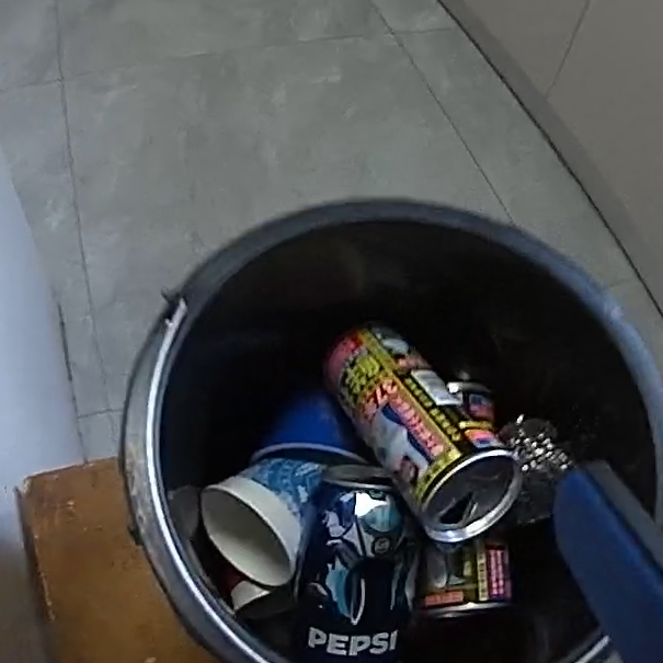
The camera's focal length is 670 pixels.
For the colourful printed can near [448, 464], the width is 0.05 m.
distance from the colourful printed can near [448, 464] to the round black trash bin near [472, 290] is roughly 0.10 m
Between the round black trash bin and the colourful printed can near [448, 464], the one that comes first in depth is the colourful printed can.
